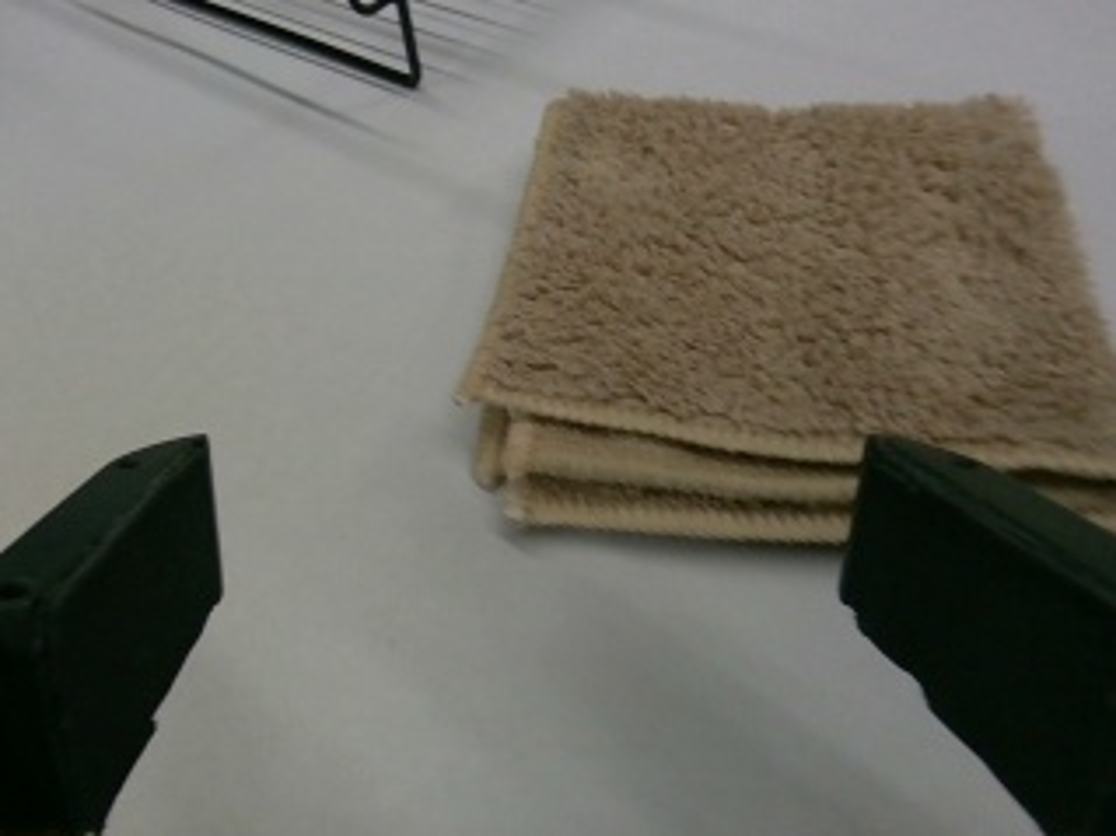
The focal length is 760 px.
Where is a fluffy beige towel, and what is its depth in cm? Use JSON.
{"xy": [792, 285], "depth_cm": 17.2}
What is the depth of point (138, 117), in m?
0.28
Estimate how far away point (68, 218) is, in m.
0.25
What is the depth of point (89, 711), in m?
0.07
